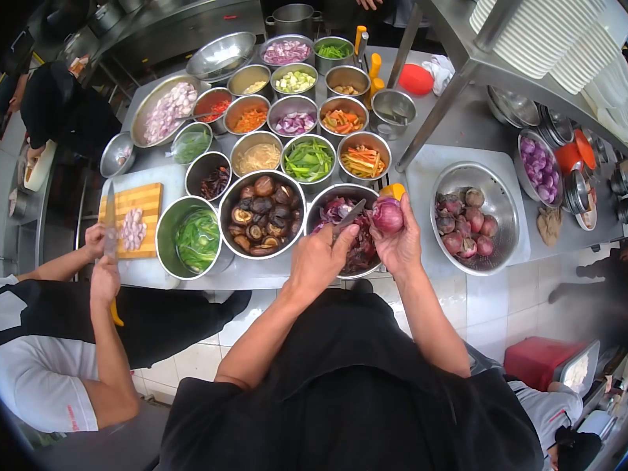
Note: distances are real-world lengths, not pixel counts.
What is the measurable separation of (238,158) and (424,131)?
42.5 cm

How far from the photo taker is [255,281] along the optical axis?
569mm

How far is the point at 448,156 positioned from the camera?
22.00 inches

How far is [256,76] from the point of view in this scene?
612 mm

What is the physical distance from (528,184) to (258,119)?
2.670ft

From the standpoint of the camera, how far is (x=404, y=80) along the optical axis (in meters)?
0.628

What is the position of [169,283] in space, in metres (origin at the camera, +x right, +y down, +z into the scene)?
(-0.377, 0.124, 0.538)

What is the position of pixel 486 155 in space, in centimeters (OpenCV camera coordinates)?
(51.1, -23.7, 55.2)

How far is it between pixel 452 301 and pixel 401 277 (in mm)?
1234

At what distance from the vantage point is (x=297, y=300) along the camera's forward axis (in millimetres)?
346

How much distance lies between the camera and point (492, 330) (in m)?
1.195

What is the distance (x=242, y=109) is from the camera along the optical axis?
0.595 m

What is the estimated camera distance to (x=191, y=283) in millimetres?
567

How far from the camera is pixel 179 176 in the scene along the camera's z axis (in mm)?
571

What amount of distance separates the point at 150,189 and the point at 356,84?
2.217 feet

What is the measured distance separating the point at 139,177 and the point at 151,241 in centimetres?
22.8

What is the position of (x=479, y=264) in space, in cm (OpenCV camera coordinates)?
(39.4, 7.3, 47.3)

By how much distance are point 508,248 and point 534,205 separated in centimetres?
39.4
